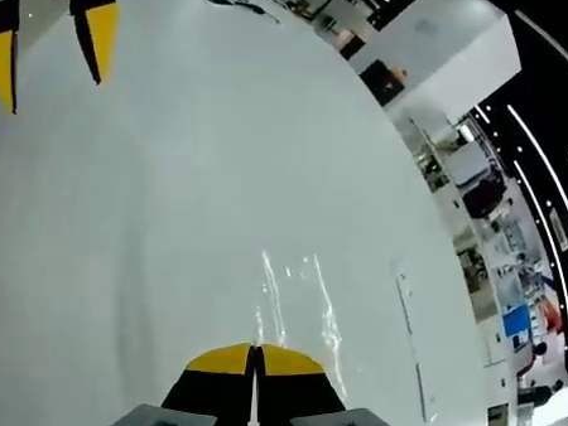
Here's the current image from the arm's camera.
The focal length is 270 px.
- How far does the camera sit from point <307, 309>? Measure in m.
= 0.262
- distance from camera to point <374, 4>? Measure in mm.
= 4450
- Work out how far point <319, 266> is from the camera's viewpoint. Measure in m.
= 0.307
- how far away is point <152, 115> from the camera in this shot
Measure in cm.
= 25.0
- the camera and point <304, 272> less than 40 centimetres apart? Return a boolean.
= true
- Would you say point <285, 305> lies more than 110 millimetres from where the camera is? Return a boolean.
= true
